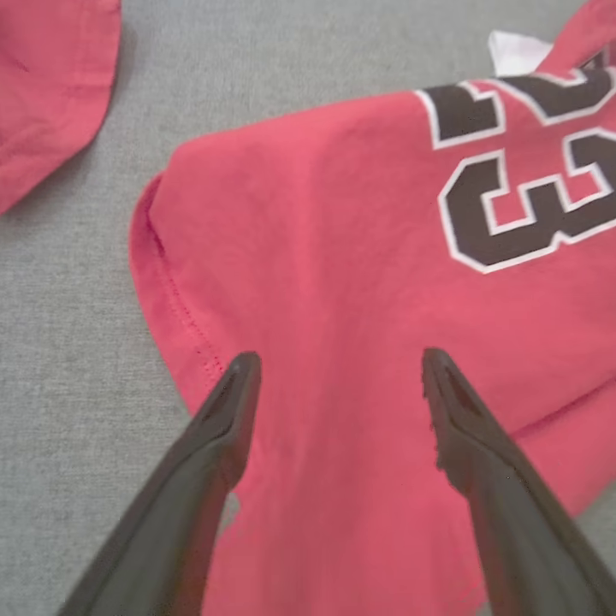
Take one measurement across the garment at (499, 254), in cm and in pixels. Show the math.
Real size: about 16.3 cm
Edge pixels: (440, 86), (587, 504)
Size in the image = sqrt((587 - 440)^2 + (504 - 86)^2) = 443 px
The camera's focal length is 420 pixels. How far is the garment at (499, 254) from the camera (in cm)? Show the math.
Depth = focal length * real size / size in the image = 420 * 16.3 / 443 = 15.5 cm
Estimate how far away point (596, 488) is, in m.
0.157
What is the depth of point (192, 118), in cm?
19.3
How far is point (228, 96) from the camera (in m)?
0.199
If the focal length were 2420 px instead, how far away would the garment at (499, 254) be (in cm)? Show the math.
Depth = focal length * real size / size in the image = 2420 * 16.3 / 443 = 89.0 cm
